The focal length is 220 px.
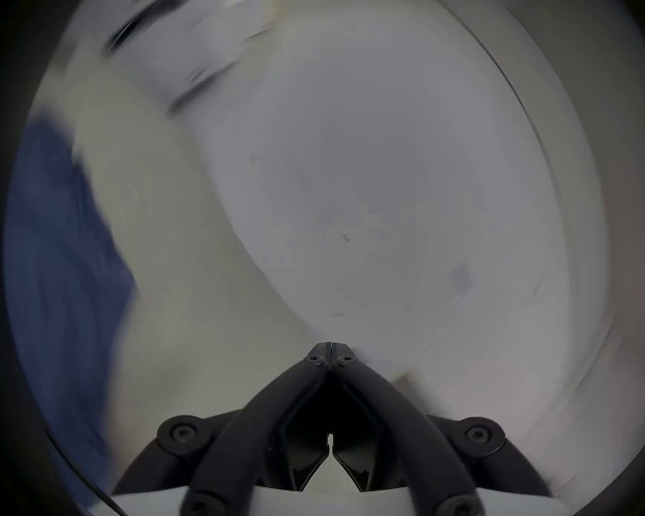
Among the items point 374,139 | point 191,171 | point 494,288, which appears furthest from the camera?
point 494,288

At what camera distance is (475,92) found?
3.386 ft

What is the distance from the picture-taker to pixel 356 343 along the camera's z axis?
126.7cm

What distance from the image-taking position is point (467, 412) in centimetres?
146.6

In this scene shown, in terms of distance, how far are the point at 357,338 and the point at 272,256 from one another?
0.711 m

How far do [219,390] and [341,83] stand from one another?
64.31 inches

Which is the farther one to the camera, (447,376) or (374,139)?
(447,376)

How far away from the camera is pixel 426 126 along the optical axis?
3.527ft

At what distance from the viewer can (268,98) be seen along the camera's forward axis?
1.002 m

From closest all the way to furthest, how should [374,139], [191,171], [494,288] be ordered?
[191,171], [374,139], [494,288]

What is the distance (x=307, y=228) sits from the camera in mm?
1142

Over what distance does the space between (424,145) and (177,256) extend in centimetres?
136.9

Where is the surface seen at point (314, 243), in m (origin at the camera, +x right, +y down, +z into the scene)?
(-0.044, -0.080, 1.156)

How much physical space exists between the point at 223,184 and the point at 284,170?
1.145 ft

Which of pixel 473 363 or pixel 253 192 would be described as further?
pixel 473 363

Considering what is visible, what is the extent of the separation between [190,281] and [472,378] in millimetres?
2139

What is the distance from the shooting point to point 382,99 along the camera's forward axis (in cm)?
103.6

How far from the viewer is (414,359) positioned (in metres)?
1.319

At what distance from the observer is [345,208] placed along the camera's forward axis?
1138mm

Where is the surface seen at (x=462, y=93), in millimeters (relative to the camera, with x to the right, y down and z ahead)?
(1018, -1203, 1035)

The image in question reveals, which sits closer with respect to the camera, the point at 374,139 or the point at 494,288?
the point at 374,139

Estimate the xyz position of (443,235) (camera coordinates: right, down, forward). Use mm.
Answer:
(753, -136, 1197)

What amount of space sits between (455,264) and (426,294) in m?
0.283
